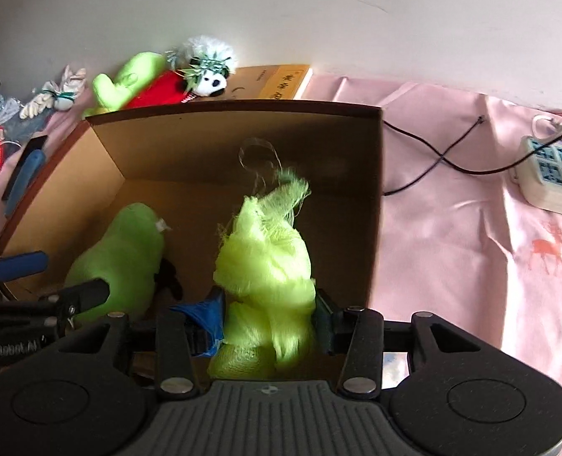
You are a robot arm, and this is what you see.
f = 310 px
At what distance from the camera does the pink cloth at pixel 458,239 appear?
263 mm

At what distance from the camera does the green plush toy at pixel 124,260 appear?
231 mm

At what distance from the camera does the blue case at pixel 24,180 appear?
423 mm

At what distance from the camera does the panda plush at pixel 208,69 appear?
441 mm

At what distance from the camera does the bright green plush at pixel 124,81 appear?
451 mm

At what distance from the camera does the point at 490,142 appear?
323 mm

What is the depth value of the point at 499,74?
351 mm

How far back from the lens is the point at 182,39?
478 mm

